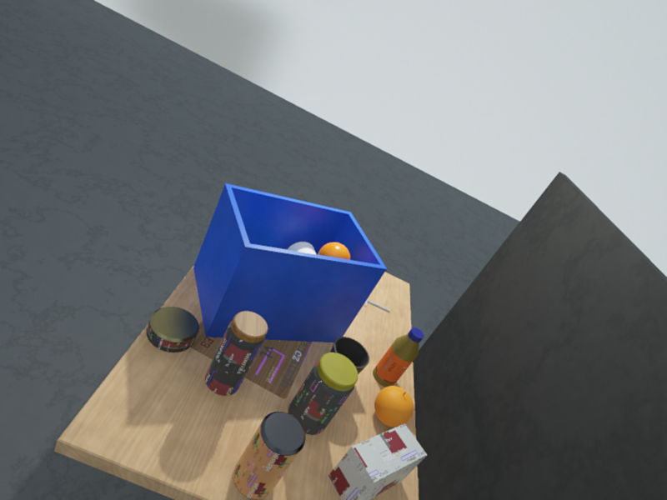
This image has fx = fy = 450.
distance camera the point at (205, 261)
I'd estimate 922mm.
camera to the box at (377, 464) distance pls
Depth: 686mm.
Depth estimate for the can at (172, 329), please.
It's roughly 782mm from the lens.
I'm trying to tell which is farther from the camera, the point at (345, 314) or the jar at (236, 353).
Probably the point at (345, 314).
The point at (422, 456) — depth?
The depth is 739mm.
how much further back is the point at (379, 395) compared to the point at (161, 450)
221mm, approximately.
